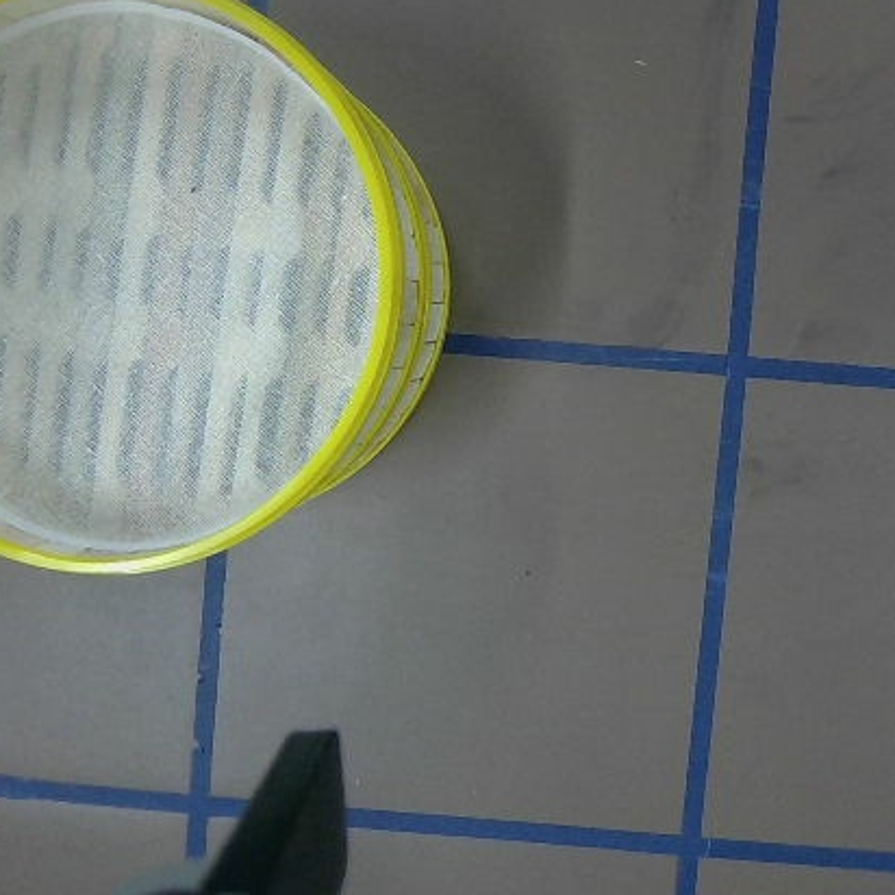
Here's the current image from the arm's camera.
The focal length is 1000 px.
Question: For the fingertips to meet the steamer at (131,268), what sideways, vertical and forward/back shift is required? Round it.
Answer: Left 19 centimetres, up 8 centimetres and forward 25 centimetres.

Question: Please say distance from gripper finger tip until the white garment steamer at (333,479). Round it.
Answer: I can't see the white garment steamer here.

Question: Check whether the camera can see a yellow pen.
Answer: No.

